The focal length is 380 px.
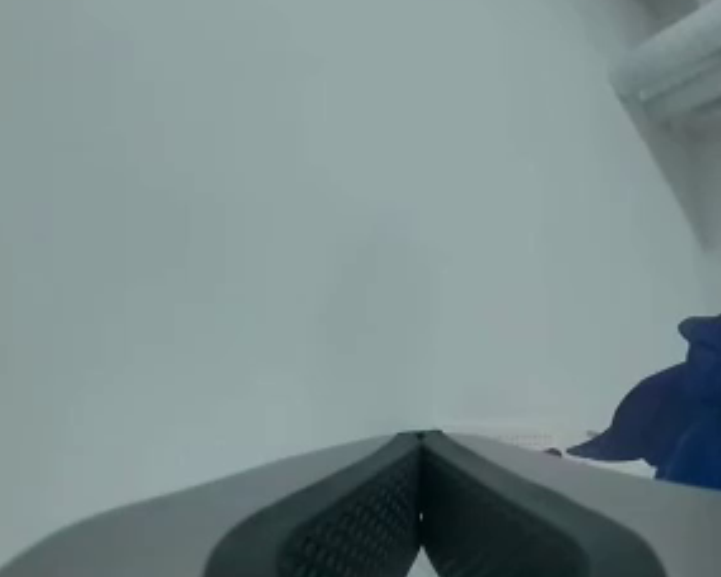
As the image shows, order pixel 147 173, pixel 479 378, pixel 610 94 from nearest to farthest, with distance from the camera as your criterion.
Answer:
pixel 147 173 → pixel 479 378 → pixel 610 94

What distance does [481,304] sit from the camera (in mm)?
743

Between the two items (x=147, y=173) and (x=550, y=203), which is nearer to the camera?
(x=147, y=173)

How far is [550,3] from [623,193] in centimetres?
62.8

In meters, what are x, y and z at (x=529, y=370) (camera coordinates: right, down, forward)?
(0.359, 0.184, 0.768)

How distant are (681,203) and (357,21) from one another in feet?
3.816

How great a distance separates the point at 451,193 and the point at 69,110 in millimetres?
723

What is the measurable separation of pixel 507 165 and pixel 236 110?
1.884 feet

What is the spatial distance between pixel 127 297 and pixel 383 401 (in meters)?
0.454

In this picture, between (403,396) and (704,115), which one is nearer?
(403,396)

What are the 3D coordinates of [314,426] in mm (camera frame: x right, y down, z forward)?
(-79, 232, 636)

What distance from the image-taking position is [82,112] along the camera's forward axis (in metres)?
0.549

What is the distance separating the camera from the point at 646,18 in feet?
3.411

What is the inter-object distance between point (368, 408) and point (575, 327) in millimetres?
523

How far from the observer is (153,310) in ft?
1.893

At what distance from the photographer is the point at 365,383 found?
66.7 centimetres

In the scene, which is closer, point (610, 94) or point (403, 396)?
point (403, 396)

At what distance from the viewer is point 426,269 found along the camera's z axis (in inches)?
28.02

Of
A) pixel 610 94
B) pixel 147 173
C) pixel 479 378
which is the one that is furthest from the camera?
pixel 610 94

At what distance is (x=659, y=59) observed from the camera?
2.570ft

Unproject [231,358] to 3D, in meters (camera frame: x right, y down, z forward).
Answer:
(-0.206, 0.112, 0.607)

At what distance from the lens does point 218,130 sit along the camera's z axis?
0.616 m

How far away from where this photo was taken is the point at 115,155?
56.6cm
